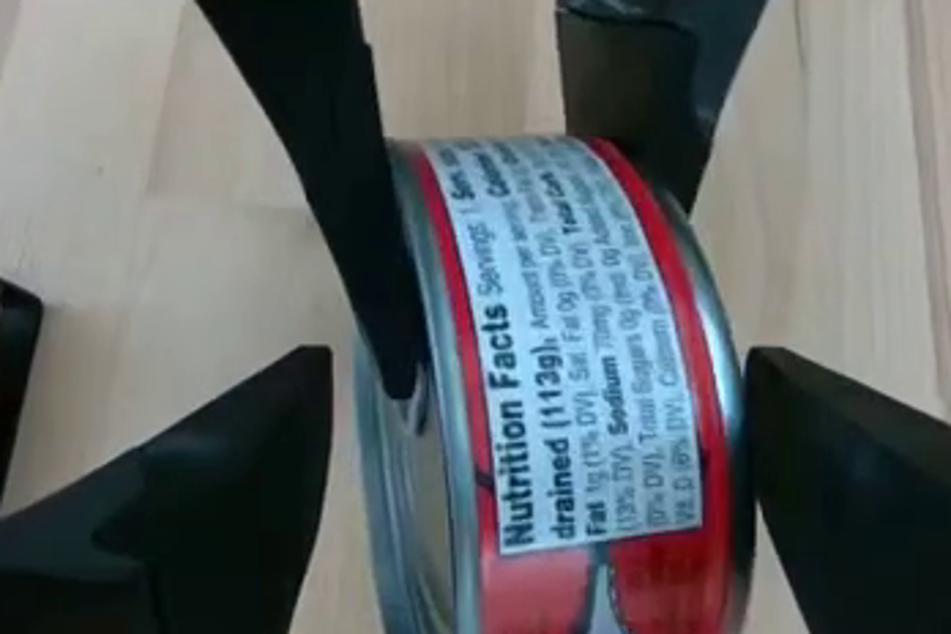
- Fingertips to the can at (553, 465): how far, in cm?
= 2.1
